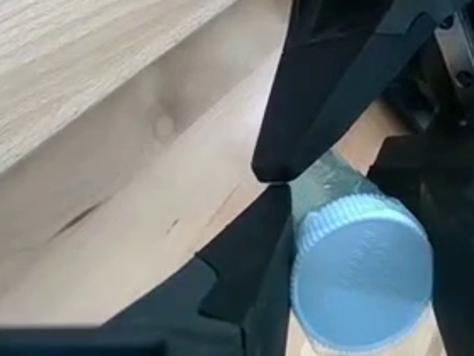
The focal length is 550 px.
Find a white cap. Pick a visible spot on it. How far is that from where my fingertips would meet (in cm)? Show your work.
Where the fingertips would meet: pixel (364, 217), depth ~ 10.9 cm
White cap: pixel (364, 260), depth ~ 9.2 cm
Forward = object depth - fingertip depth = 9.2 - 10.9 = -1.7 cm
Right of the fingertips ~ -0.2 cm
Down from the fingertips ~ 0.4 cm
Total distance = sqrt(forward**2 + right**2 + down**2) = sqrt((-1.7)**2 + (-0.2)**2 + 0.4**2) = 1.8 cm
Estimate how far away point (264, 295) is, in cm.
7.2
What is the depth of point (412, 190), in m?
0.143
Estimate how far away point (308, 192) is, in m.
0.106
